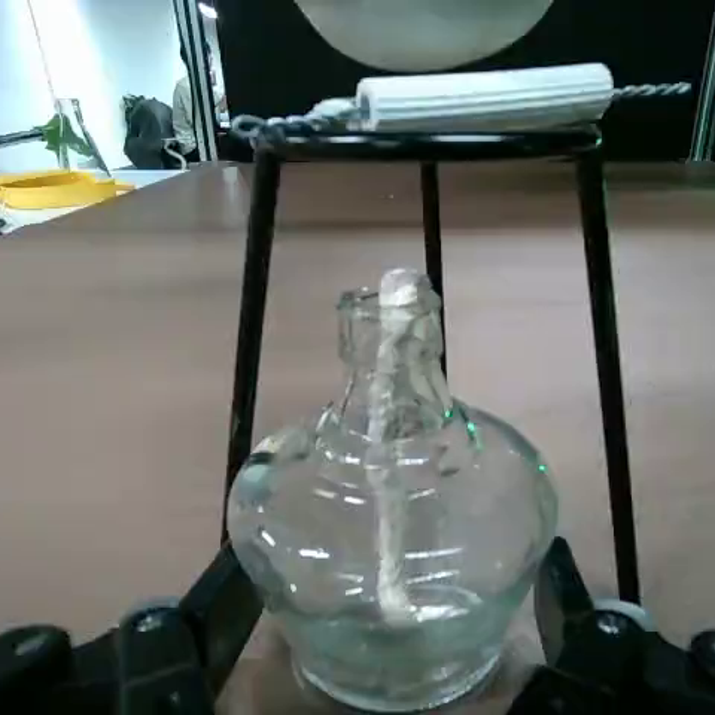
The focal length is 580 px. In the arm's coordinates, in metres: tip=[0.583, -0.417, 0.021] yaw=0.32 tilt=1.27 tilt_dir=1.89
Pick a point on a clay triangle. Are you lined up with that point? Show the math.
Clay triangle: pixel (481, 100)
Going straight down, the gripper lands at: (401, 553)
Error right in the picture ≈ 0.021 m
Error up in the picture ≈ 0.008 m
Picture right, in the arm's axes = (cos(yaw), sin(yaw)) = (cos(0.32), sin(0.32)) = (0.949, 0.315)
Picture up, in the arm's axes = (-sin(yaw), cos(yaw)) = (-0.315, 0.949)
Move = error right · picture right + error up · picture up = 0.021 · (0.949, 0.315) + 0.008 · (-0.315, 0.949) = (0.017, 0.014) m
New position = tip + move = (0.583, -0.417) + (0.017, 0.014) = (0.600, -0.403) m
Distance to move = √(0.017² + 0.014²) = 0.022 m
Lined up (within 0.02 m)? 0.022 ≥ 0.02, so no
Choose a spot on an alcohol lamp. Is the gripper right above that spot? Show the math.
Alcohol lamp: pixel (393, 523)
Going straight down, the gripper lands at: (401, 553)
Error right in the picture ≈ 0.001 m
Error up in the picture ≈ -0.028 m (measured parallel to the ground, though from here the point appears above the landing spot)
Picture right, in the arm's axes = (cos(yaw), sin(yaw)) = (cos(0.32), sin(0.32)) = (0.949, 0.315)
Picture up, in the arm's axes = (-sin(yaw), cos(yaw)) = (-0.315, 0.949)
Move = error right · picture right + error up · picture up = 0.001 · (0.949, 0.315) + (-0.028) · (-0.315, 0.949) = (0.010, -0.026) m
New position = tip + move = (0.583, -0.417) + (0.010, -0.026) = (0.593, -0.443) m
Distance to move = √(0.010² + (-0.026)²) = 0.028 m
Lined up (within 0.02 m)? 0.028 ≥ 0.02, so no
